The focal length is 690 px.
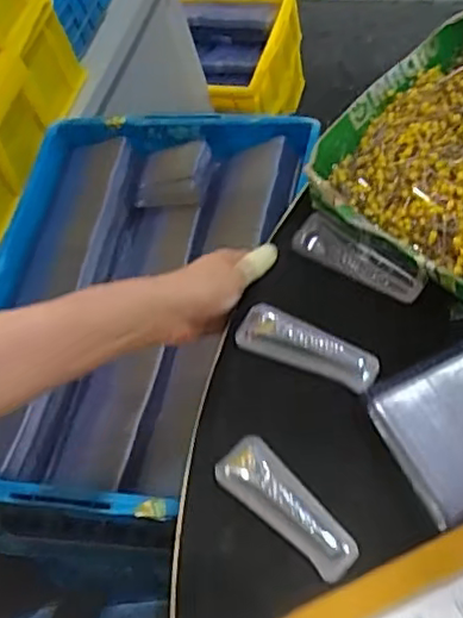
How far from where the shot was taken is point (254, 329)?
0.503 m

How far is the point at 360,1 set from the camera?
2017 mm

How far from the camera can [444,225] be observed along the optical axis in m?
0.489

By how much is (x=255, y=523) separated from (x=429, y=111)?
34.8 cm

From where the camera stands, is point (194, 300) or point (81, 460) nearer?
point (194, 300)

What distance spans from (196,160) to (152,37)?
18.29 inches

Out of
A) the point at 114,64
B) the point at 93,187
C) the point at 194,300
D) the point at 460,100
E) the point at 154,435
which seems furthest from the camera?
the point at 114,64

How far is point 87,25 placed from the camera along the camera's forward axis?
1083 millimetres

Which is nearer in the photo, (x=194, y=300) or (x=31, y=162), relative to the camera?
(x=194, y=300)

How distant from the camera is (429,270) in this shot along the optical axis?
0.479m

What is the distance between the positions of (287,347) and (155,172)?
1.561 ft

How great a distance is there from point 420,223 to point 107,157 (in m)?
0.509

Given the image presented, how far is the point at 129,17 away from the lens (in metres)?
1.175

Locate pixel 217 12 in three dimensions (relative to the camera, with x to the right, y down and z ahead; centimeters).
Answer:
(-3.1, -71.2, 167.5)

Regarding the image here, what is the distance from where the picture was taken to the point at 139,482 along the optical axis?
684mm

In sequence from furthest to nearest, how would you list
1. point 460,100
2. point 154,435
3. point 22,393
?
point 154,435, point 460,100, point 22,393

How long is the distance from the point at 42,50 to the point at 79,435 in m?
0.503

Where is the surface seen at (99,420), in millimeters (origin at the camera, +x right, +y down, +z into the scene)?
(-143, 122, 762)

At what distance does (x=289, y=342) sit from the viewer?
489 mm

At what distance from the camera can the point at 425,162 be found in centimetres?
52.2

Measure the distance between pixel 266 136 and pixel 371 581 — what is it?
0.623 m

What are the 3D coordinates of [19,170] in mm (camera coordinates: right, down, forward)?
(-269, -177, 911)

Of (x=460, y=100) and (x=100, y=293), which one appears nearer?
(x=100, y=293)
